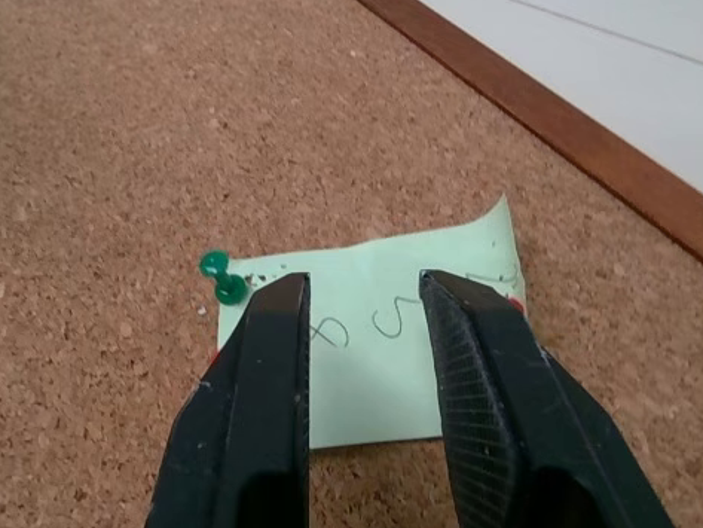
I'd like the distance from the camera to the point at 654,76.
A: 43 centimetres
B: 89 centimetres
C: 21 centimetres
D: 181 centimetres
C
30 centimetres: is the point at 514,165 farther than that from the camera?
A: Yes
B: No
B
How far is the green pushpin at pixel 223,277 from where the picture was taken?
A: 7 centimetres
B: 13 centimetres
B
